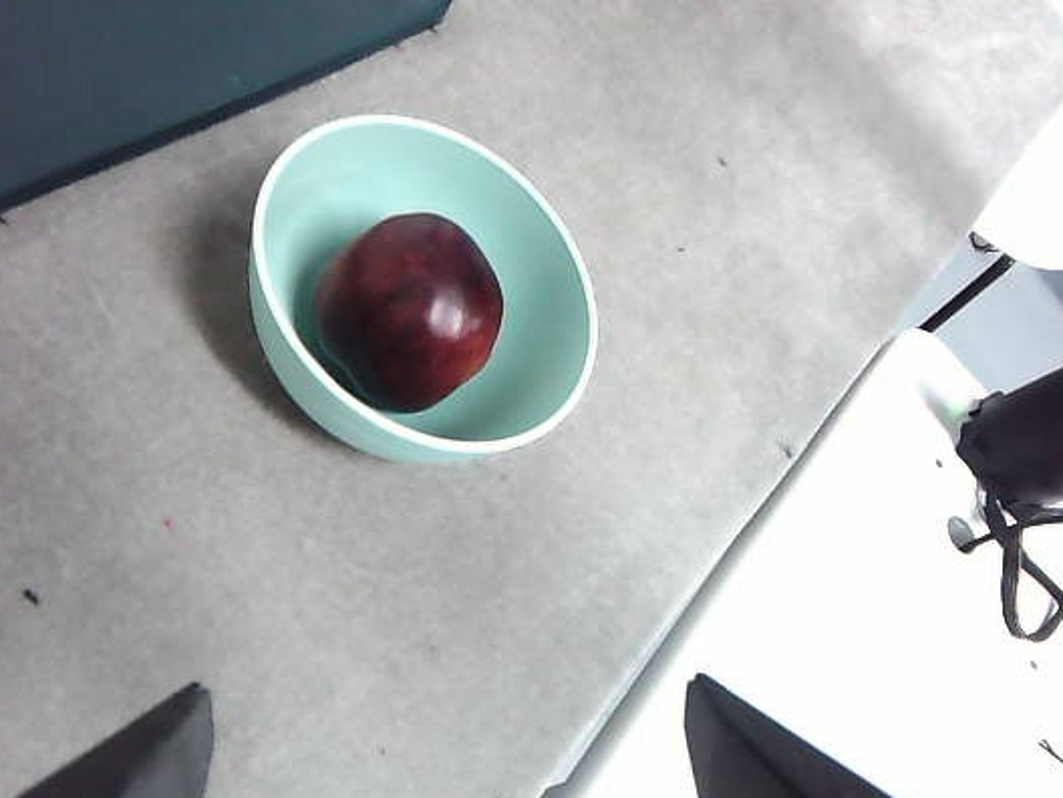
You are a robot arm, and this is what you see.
**Question:** Compared to 8 cm, is the plum wider? (Y/N)
**Answer:** N

**Question:** Judging from the image, how far is the plum near (411, 311) from the bowl near (542, 404)?
**Answer:** 5.6 cm

**Question:** What distance is the plum from the camera at?
**Answer:** 28.3 cm

